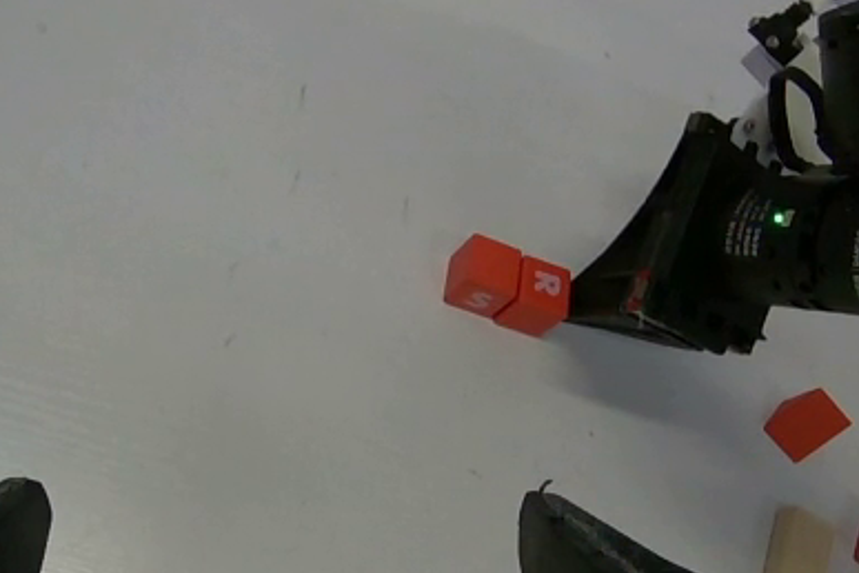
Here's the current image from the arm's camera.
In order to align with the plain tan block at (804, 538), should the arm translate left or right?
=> Right
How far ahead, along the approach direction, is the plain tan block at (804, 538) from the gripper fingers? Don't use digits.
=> Seventeen centimetres
